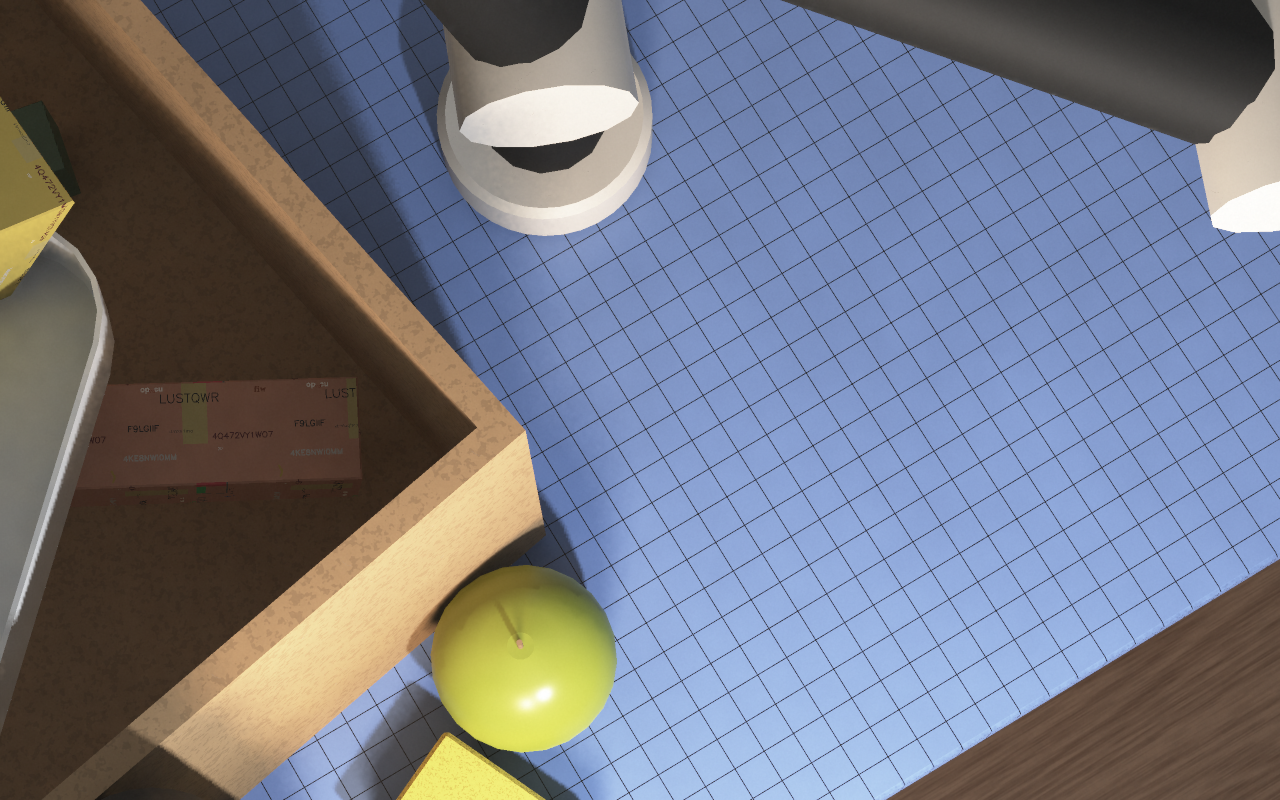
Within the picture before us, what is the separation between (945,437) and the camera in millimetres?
1378

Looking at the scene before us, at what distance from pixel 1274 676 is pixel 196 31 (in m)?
0.917

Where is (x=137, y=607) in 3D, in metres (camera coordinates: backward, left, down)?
(-1.360, 0.223, 0.092)

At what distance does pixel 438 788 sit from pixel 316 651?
0.137 metres

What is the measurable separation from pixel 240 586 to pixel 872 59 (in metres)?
0.377

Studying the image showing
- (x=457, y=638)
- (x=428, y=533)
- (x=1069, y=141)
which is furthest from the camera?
(x=1069, y=141)

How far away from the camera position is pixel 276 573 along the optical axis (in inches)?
53.66

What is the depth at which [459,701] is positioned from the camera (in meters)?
1.295

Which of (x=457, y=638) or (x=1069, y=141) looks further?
(x=1069, y=141)

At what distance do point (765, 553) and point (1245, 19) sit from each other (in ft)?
1.329

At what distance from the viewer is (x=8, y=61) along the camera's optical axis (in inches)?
55.78

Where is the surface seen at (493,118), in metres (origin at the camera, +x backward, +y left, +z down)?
(-1.246, 0.060, -0.115)

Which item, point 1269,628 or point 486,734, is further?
point 1269,628

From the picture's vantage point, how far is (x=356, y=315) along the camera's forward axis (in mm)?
1230

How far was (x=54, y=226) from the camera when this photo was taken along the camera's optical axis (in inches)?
47.16

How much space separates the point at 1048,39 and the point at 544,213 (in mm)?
385

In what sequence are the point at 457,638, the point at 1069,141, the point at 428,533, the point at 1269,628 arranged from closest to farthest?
the point at 428,533
the point at 457,638
the point at 1069,141
the point at 1269,628

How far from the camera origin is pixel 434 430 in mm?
1303

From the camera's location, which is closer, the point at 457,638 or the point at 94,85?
the point at 457,638

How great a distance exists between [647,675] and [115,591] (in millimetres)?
239

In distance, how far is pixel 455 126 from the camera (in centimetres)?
137.5

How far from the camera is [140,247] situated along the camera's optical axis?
139.7 cm

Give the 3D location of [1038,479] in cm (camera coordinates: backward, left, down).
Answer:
(-137.4, -17.9, 3.6)
